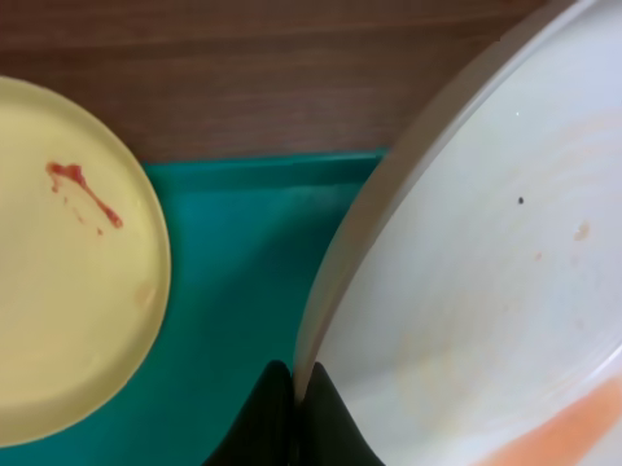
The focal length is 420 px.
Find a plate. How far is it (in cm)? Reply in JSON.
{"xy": [23, 250], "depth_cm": 23.0}
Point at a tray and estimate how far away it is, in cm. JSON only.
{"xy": [254, 211], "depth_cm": 25.1}
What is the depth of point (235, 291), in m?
0.247
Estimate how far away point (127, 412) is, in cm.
23.7
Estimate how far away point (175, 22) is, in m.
0.256
